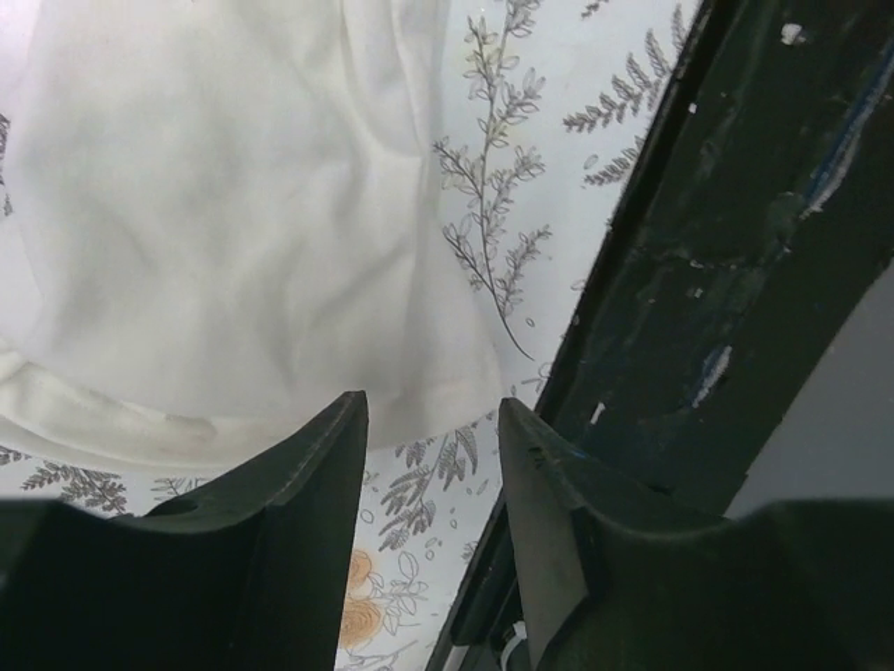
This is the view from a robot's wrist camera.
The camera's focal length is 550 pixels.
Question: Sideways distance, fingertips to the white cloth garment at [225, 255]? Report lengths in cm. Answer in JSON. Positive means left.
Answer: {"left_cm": 5.0}

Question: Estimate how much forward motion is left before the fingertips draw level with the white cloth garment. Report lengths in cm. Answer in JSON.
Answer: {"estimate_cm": 1.8}

